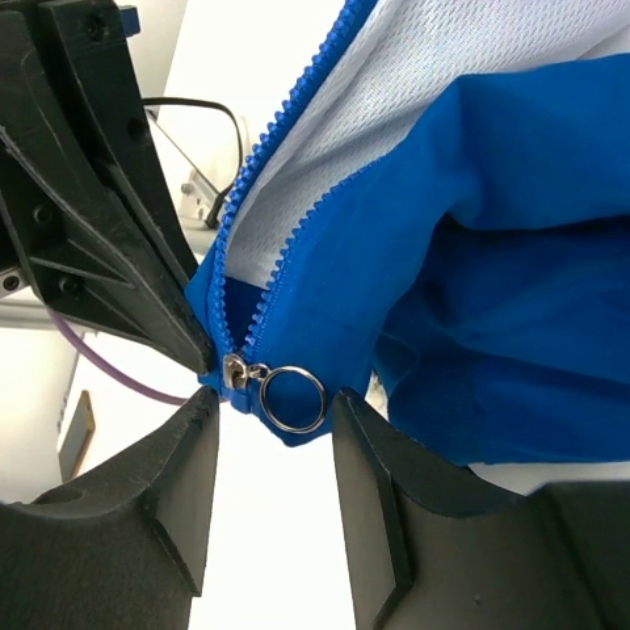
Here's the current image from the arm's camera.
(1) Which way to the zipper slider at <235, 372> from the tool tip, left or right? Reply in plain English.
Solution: In the photo, the zipper slider at <235, 372> is found to the left of the gripper.
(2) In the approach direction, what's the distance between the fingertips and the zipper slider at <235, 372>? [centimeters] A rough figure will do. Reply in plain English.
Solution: Moving straight along its axis, the tool tip reaches the level of the zipper slider at <235, 372> after 1 cm.
